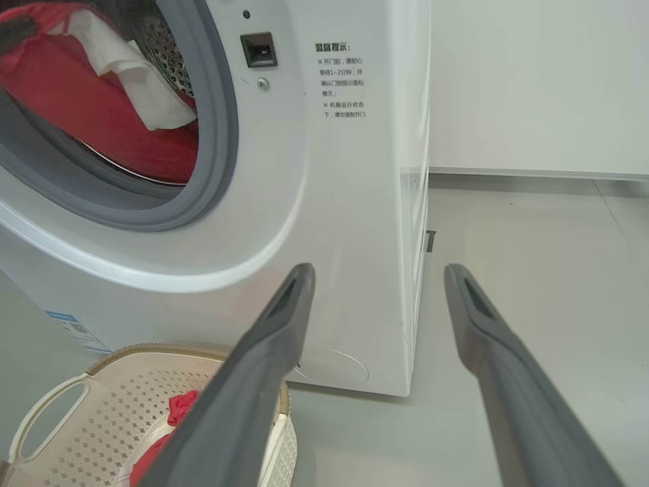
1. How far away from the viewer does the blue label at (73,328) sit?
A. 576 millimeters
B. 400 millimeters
A
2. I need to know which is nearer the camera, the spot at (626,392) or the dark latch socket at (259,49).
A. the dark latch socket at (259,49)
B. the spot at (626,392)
A
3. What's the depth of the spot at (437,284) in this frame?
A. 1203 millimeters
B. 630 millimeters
B
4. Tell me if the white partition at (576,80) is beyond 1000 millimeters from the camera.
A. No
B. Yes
A
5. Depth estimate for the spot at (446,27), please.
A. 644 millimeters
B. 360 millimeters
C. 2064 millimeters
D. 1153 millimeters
A
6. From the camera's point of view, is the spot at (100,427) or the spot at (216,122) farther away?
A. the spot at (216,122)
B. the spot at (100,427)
B
